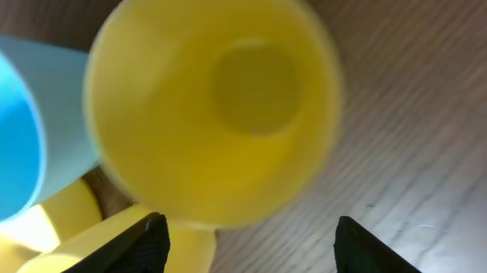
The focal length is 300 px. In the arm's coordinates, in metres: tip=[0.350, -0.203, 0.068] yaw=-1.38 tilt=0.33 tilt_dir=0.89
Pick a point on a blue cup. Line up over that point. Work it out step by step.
Blue cup: at (25, 149)
Going straight down, the gripper lands at: (277, 168)
Offset right in the image ≈ -0.116 m
Offset up in the image ≈ 0.017 m
Image right, in the arm's axes = (cos(yaw), sin(yaw)) = (cos(-1.38), sin(-1.38)) = (0.190, -0.982)
Image up, in the arm's axes = (-sin(yaw), cos(yaw)) = (0.982, 0.190)
Move = offset right * image right + offset up * image up = -0.116 * (0.190, -0.982) + 0.017 * (0.982, 0.190) = (-0.005, 0.117) m
Target = tip + move = (0.350, -0.203) + (-0.005, 0.117) = (0.345, -0.086) m
Length of the move = sqrt((-0.005)^2 + 0.117^2) = 0.117 m
Already lined up (within 0.02 m)? 0.117 >= 0.02, so no
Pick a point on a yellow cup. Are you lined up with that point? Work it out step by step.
Yellow cup: at (192, 251)
Going straight down, the gripper lands at: (277, 168)
Offset right in the image ≈ -0.040 m
Offset up in the image ≈ -0.036 m
Image right, in the arm's axes = (cos(yaw), sin(yaw)) = (cos(-1.38), sin(-1.38)) = (0.190, -0.982)
Image up, in the arm's axes = (-sin(yaw), cos(yaw)) = (0.982, 0.190)
Move = offset right * image right + offset up * image up = -0.040 * (0.190, -0.982) + (-0.036) * (0.982, 0.190) = (-0.043, 0.032) m
Target = tip + move = (0.350, -0.203) + (-0.043, 0.032) = (0.307, -0.171) m
Length of the move = sqrt((-0.043)^2 + 0.032^2) = 0.054 m
Lined up (within 0.02 m)? 0.054 >= 0.02, so no
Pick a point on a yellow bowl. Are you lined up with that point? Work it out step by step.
Yellow bowl: at (212, 87)
Going straight down, the gripper lands at: (277, 168)
Offset right in the image ≈ -0.036 m
Offset up in the image ≈ 0.046 m
Image right, in the arm's axes = (cos(yaw), sin(yaw)) = (cos(-1.38), sin(-1.38)) = (0.190, -0.982)
Image up, in the arm's axes = (-sin(yaw), cos(yaw)) = (0.982, 0.190)
Move = offset right * image right + offset up * image up = -0.036 * (0.190, -0.982) + 0.046 * (0.982, 0.190) = (0.038, 0.044) m
Target = tip + move = (0.350, -0.203) + (0.038, 0.044) = (0.388, -0.159) m
Length of the move = sqrt(0.038^2 + 0.044^2) = 0.058 m
Lined up (within 0.02 m)? 0.058 >= 0.02, so no
